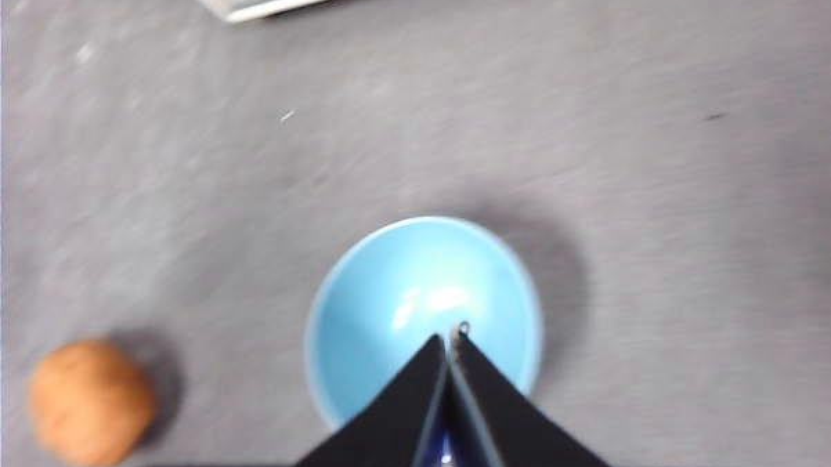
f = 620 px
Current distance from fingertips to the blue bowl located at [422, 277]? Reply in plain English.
Approximately 21.7 centimetres.
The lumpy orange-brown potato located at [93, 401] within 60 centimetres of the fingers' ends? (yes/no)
Yes.
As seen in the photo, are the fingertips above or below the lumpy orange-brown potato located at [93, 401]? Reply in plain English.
The fingertips appear above the lumpy orange-brown potato located at [93, 401] in the photo.
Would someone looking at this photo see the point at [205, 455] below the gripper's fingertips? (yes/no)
Yes.
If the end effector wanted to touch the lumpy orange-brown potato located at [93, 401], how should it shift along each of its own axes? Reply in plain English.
You'd move 21.0 centimetres to the left, 15.6 centimetres down and 19.0 centimetres forward.
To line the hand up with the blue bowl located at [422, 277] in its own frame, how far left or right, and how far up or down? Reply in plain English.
Aligning the claw with the blue bowl located at [422, 277] in gripper coordinates takes 1.7 centimetres to the left and 8.0 centimetres down.
